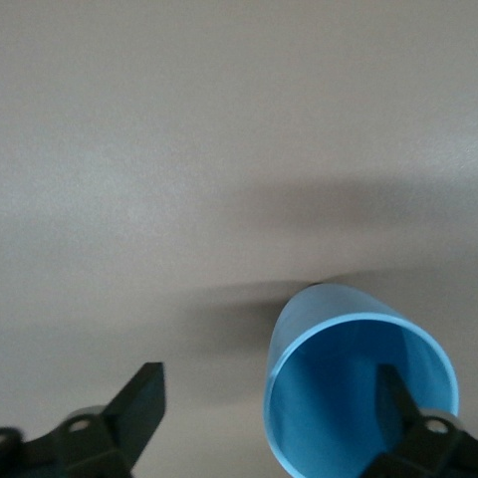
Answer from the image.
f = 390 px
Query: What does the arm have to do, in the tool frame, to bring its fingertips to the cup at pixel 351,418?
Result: right: 3.8cm, then down: 2.4cm, then forward: 1.9cm
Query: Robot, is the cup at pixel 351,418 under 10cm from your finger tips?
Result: yes
